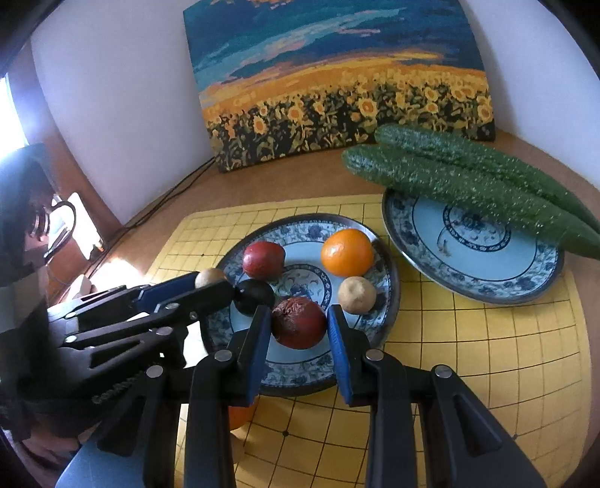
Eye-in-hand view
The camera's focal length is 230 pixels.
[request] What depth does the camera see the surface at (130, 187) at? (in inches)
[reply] Approx. 16.2 in.
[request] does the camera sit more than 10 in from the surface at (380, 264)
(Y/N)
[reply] N.
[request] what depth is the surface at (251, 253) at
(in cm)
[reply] Approx. 16.8 cm.
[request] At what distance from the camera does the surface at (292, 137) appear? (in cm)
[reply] Approx. 33.6 cm.
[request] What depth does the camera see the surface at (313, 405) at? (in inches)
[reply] Approx. 4.5 in.
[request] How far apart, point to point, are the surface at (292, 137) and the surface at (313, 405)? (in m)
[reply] Approx. 0.352 m.
